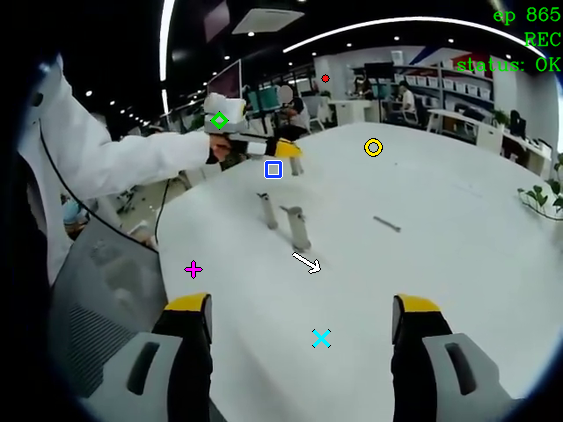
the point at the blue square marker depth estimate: 54.5 centimeters
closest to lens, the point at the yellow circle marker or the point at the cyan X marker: The point at the cyan X marker
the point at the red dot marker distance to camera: 452.8 centimeters
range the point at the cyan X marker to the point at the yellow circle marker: 61.5 centimeters
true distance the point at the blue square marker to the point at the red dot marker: 578.7 centimeters
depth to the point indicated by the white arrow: 23.1 centimeters
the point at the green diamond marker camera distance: 26.4 centimeters
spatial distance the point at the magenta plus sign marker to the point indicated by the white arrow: 19.9 centimeters
